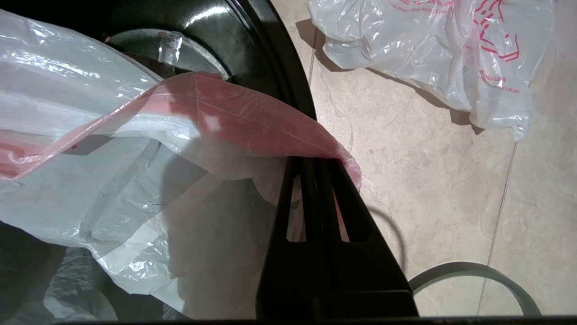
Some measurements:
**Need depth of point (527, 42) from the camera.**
318 millimeters

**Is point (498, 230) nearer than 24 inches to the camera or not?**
yes

